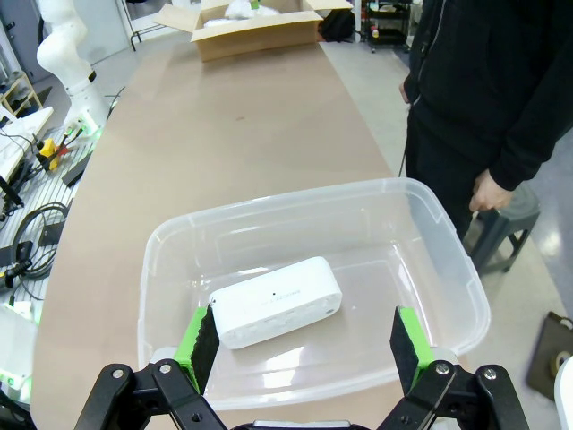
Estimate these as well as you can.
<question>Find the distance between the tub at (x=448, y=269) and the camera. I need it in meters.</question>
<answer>0.32 meters</answer>
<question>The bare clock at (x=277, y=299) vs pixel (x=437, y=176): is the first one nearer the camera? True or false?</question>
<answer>True</answer>
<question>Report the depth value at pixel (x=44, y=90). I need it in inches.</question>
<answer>127 inches</answer>
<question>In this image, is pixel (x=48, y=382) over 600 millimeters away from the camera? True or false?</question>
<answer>False</answer>
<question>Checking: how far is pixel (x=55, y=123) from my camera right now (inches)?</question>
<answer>103 inches</answer>
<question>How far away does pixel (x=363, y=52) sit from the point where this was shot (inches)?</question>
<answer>109 inches</answer>
